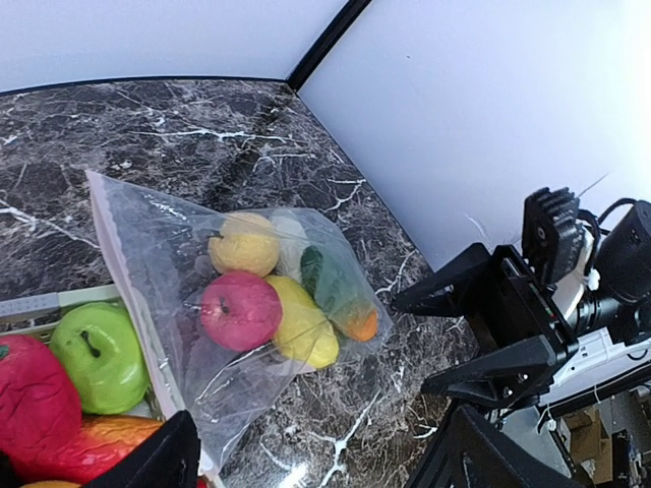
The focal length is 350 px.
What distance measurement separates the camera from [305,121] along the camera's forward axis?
2.265ft

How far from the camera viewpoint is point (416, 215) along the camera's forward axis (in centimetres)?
73.4

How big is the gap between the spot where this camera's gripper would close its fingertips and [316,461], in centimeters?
29.3

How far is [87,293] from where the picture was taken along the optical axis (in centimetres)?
20.9

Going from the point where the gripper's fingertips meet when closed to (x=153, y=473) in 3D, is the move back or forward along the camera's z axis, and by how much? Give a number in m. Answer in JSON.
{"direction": "back", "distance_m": 0.030}

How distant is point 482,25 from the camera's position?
523mm

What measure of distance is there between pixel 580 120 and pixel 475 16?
0.911 ft

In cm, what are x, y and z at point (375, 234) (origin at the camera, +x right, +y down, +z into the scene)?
(10.5, -2.0, 61.6)

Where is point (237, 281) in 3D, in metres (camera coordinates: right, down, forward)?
(-0.073, 0.033, 0.315)

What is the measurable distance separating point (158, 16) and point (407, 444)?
71.0 cm

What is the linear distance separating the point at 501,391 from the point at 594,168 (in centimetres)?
53.3

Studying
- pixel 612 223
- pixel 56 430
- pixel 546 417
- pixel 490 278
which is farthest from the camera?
pixel 546 417

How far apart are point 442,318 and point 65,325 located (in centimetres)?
58.6

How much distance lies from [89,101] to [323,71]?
54.3cm

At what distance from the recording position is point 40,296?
7.29 inches

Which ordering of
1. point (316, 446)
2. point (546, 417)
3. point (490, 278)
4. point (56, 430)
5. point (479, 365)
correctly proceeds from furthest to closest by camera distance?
point (546, 417) > point (316, 446) > point (490, 278) > point (479, 365) > point (56, 430)

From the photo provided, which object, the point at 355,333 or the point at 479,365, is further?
the point at 355,333

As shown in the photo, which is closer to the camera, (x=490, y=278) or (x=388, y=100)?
(x=490, y=278)

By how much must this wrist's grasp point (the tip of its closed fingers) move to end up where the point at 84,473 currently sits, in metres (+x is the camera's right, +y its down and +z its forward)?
(-0.140, 0.081, 0.051)

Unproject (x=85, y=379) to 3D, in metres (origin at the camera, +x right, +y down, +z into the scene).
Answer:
(-0.141, 0.082, 0.170)

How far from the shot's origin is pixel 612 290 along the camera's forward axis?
0.629 ft

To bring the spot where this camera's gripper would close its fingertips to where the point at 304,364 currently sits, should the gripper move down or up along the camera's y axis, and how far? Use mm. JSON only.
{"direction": "down", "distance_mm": 68}

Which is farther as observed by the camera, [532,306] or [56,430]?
[532,306]

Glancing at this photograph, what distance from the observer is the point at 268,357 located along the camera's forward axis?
1.112 ft

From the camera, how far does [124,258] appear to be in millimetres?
237

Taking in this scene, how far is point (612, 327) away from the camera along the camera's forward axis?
232 millimetres

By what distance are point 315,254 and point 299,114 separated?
1.358ft
